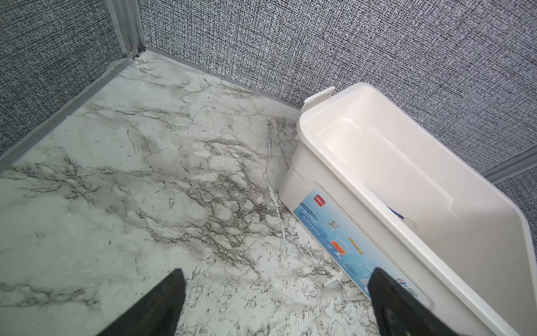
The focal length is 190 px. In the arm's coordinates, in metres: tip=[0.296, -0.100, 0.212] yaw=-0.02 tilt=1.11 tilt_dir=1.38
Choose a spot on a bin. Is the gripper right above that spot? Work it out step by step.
Bin: pixel (379, 173)
Spot straight below the gripper: (224, 303)
Error right in the picture ~ 0.273 m
Error up in the picture ~ 0.209 m
Picture right, in the arm's axes = (cos(yaw), sin(yaw)) = (cos(-0.02), sin(-0.02)) = (1.000, -0.020)
Picture up, in the arm's axes = (-sin(yaw), cos(yaw)) = (0.020, 1.000)
Move = error right * picture right + error up * picture up = 0.273 * (1.000, -0.020) + 0.209 * (0.020, 1.000) = (0.277, 0.204) m
Target = tip + move = (0.296, -0.100) + (0.277, 0.204) = (0.573, 0.104) m
Distance to move = sqrt(0.277**2 + 0.204**2) = 0.344 m
Lined up (within 0.02 m)? 0.344 >= 0.02, so no
